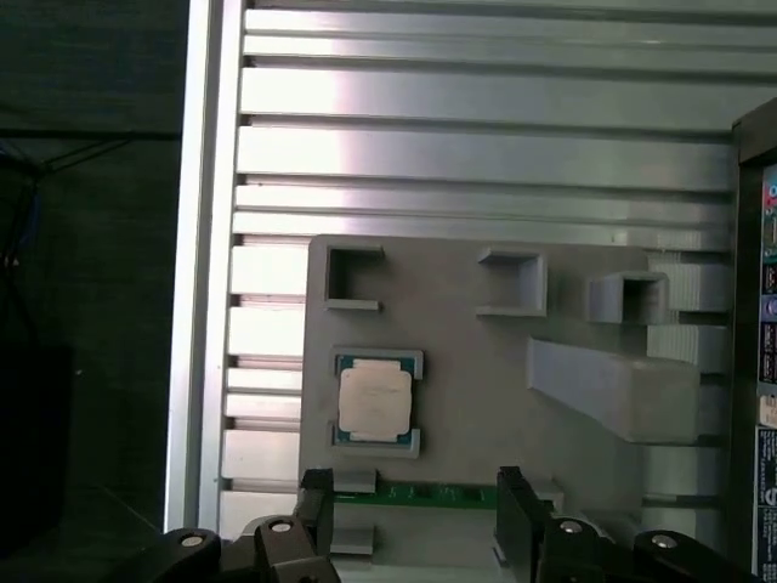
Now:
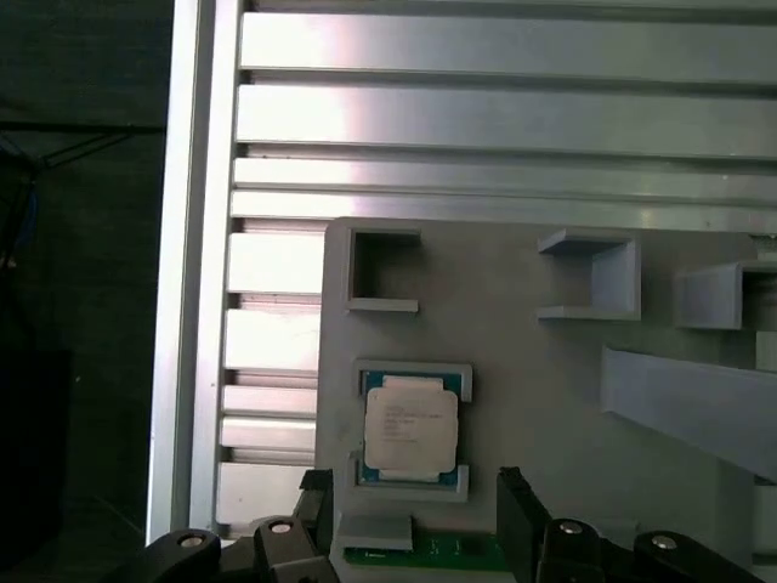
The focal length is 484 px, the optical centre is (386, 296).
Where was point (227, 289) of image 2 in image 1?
[230, 291]
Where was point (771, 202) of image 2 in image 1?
[663, 223]
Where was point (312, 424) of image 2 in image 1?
[298, 398]
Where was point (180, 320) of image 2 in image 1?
[192, 315]
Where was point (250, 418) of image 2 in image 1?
[249, 394]
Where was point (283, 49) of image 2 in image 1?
[275, 97]
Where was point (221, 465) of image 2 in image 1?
[226, 432]
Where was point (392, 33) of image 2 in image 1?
[363, 85]
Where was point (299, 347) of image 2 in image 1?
[289, 337]
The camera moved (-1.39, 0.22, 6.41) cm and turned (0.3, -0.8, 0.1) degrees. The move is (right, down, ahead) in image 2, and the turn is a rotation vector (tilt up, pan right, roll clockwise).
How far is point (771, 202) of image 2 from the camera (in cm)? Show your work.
Match in image 1: (663, 223)
Lens distortion: small
Without the rotation = (663, 223) rotated by (-0.3, 0.8, -0.1) degrees = (672, 225)
Disparity in x = 672 - 771 = -99 px
Pixels from centre = 672 - 386 = 286 px
Depth = (focal length * move right - pixels from centre * move ahead) / disparity = (484 * (-1.39) - 286 * 6.41) / (-99) = (-672.76 - 1833.26) / (-99) = -2506.02 / (-99) = 25.3 cm
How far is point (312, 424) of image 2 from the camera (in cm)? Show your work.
Match in image 1: (298, 398)
Lens distortion: small
Without the rotation = (298, 398) rotated by (-0.3, 0.8, -0.1) degrees = (305, 401)
Disparity in y = 401 - 424 = -23 px
Pixels from centre = 401 - 296 = 105 px
Depth = (focal length * move down - pixels from centre * move ahead) / disparity = (484 * 0.22 - 105 * 6.41) / (-23) = (106.48 - 673.05) / (-23) = -566.57 / (-23) = 24.6 cm
